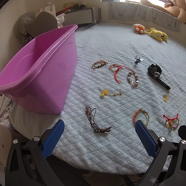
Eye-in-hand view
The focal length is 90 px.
Say the depth of the empty purple tub at <33, 71>.
A: 6.6 centimetres
B: 11.3 centimetres
B
Say the depth of the surface at <169, 59>.
A: 77.4 centimetres
B: 55.2 centimetres
C: 39.3 centimetres
D: 28.0 centimetres
C
Say the depth of the surface at <41, 64>.
A: 69.7 centimetres
B: 39.6 centimetres
C: 12.8 centimetres
D: 22.5 centimetres
C
Say the depth of the surface at <30, 133>.
A: 15.1 centimetres
B: 23.5 centimetres
C: 36.5 centimetres
B
Say the depth of the surface at <150, 159>.
A: 9.5 centimetres
B: 14.9 centimetres
B
